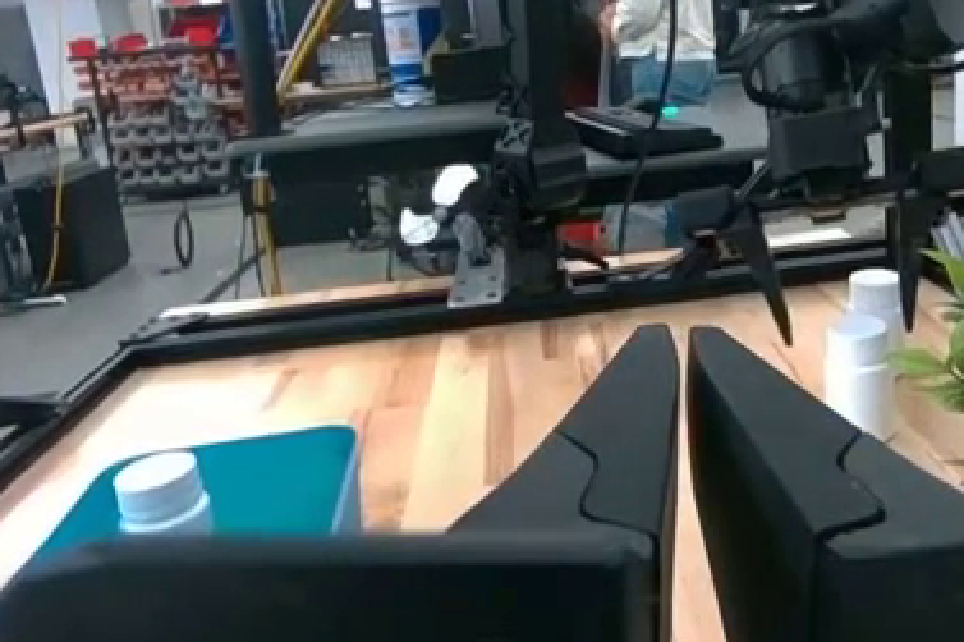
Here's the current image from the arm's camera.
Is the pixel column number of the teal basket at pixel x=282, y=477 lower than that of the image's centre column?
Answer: yes
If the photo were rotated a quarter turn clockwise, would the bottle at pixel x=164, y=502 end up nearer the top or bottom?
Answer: top
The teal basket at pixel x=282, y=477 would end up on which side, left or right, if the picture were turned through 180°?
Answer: right
